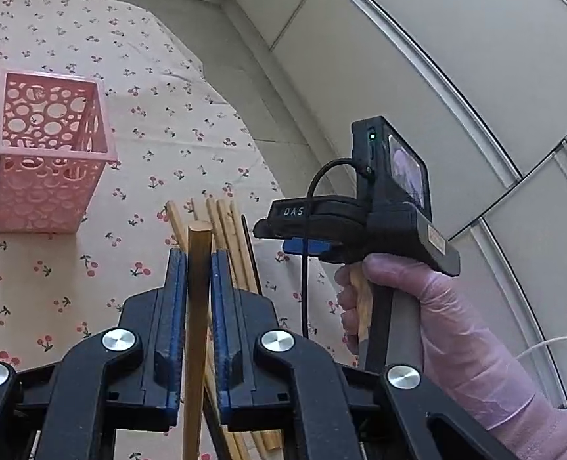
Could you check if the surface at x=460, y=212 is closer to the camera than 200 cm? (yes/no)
Yes.
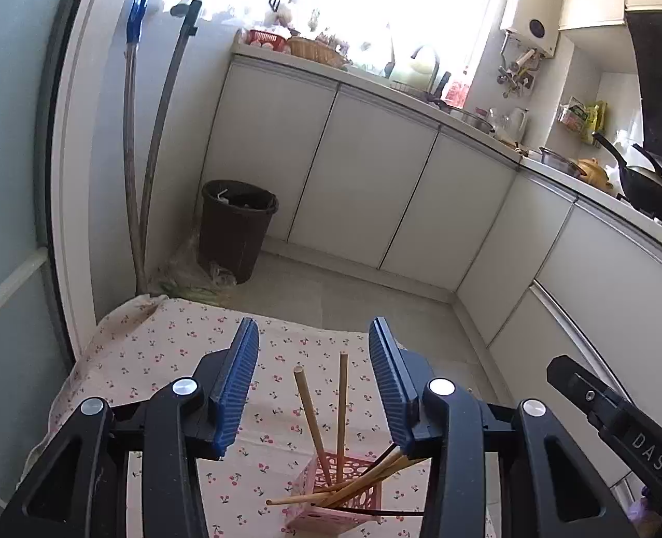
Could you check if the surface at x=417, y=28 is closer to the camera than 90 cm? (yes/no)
No.
